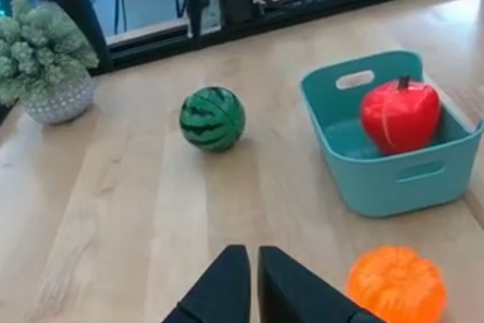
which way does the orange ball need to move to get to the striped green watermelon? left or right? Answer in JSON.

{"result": "left"}

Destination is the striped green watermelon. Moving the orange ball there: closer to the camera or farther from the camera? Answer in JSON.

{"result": "farther"}

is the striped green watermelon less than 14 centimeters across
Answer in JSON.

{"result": true}

